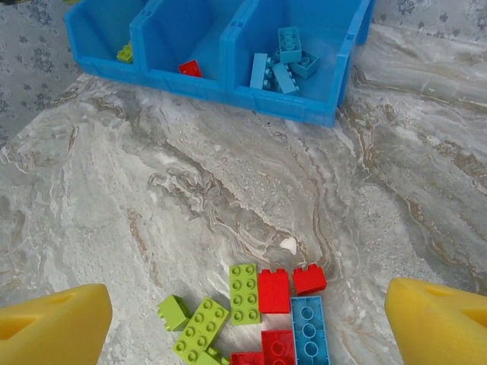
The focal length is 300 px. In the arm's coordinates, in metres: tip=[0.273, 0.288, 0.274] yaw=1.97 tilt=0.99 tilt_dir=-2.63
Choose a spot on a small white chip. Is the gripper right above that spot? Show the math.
Small white chip: pixel (288, 244)
Going straight down, the gripper lands at: (291, 339)
Gap right in the image ≈ 0.005 m
Gap up in the image ≈ 0.102 m
Image right, in the arm's axes = (cos(yaw), sin(yaw)) = (cos(1.97), sin(1.97)) = (-0.389, 0.921)
Image up, in the arm's axes = (-sin(yaw), cos(yaw)) = (-0.921, -0.389)
Move = gap right × image right + gap up × image up = 0.005 × (-0.389, 0.921) + 0.102 × (-0.921, -0.389) = (-0.096, -0.035) m
Goal = tip + move = (0.273, 0.288) + (-0.096, -0.035) = (0.177, 0.253) m
Distance to move = √((-0.096)² + (-0.035)²) = 0.102 m
Lined up (within 0.02 m)? 0.102 ≥ 0.02, so no
